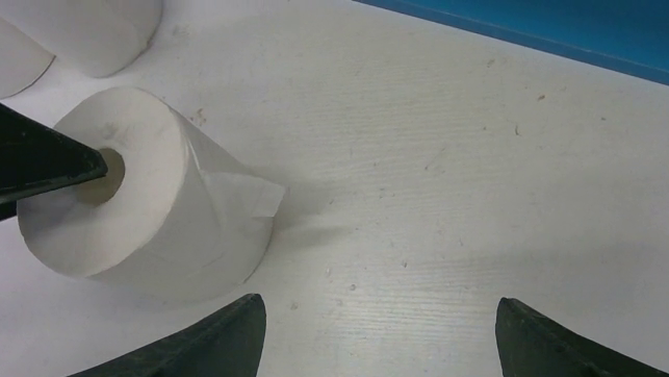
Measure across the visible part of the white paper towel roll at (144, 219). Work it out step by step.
Real size ~ 9.6 cm
Endpoints: (114, 283), (191, 124)
Size in pixels = sqrt((191 - 114)**2 + (283 - 124)**2) = 177 px
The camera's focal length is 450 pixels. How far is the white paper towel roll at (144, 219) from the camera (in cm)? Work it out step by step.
Depth = focal length * real size / size in pixels = 450 * 9.6 / 177 = 24.4 cm
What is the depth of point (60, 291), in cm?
36.0
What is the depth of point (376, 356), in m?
0.29
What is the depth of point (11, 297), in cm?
37.1
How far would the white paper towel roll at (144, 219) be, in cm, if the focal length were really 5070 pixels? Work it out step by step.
Depth = focal length * real size / size in pixels = 5070 * 9.6 / 177 = 275.0 cm
